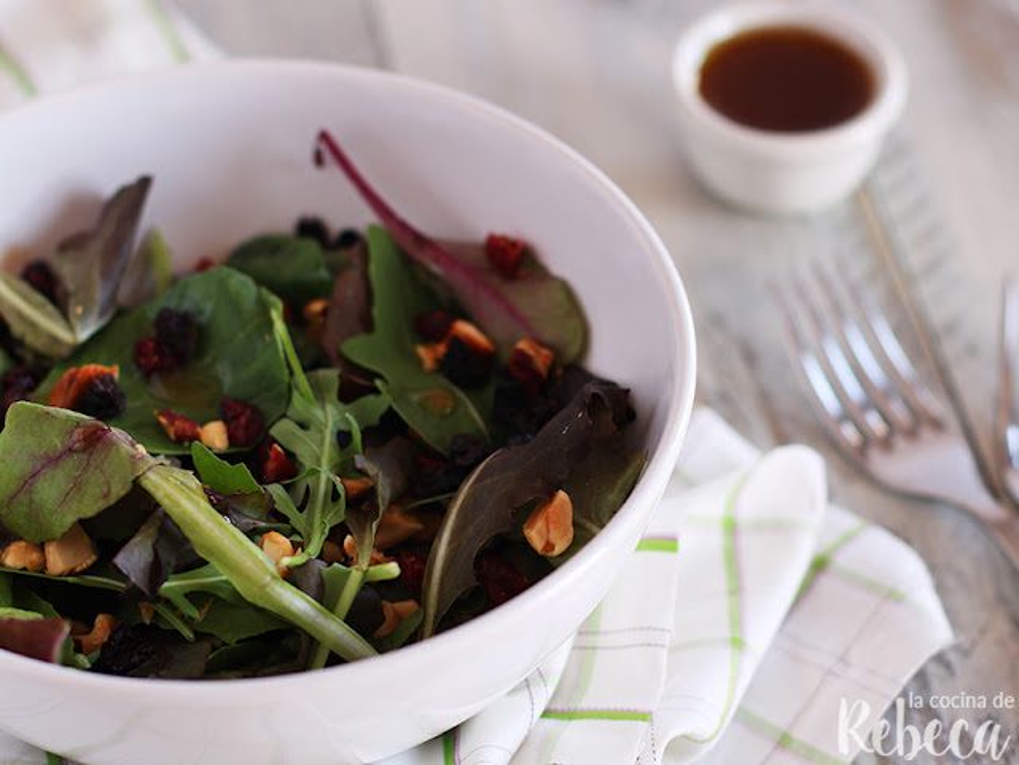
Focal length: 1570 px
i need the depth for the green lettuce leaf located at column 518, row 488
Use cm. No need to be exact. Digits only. 32
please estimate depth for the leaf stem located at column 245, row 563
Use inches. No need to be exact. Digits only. 12
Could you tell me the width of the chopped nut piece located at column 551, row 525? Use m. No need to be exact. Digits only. 0.01
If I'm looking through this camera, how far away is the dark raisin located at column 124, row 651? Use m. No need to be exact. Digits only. 0.31
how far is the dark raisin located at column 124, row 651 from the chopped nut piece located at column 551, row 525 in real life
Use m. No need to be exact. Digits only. 0.09
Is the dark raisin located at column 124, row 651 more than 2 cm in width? no
